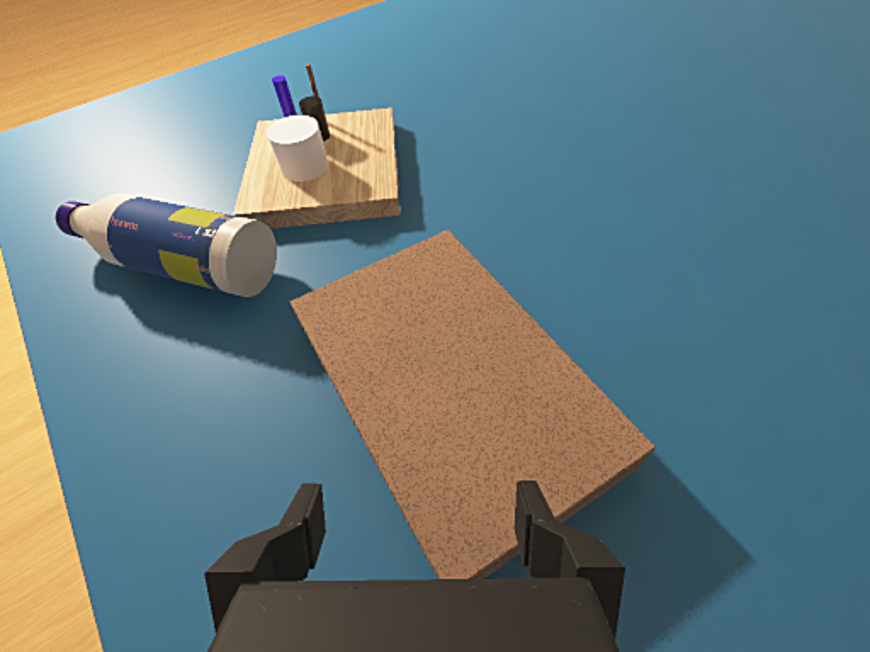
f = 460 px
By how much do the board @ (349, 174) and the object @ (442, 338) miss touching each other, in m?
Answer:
0.073 m
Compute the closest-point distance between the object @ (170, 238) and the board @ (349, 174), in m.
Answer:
0.023 m
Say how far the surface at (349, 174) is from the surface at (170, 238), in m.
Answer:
0.168 m
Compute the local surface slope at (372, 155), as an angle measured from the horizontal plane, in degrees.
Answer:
0°
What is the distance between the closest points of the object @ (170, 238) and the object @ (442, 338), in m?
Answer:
0.051 m
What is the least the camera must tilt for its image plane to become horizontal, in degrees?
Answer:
37°
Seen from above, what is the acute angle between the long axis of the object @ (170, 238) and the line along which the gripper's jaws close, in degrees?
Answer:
20°
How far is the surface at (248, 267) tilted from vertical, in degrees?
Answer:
0°
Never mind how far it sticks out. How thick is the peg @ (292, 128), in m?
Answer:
0.046 m
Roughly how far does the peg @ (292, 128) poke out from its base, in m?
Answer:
0.039 m
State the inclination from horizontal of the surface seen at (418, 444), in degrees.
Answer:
0°
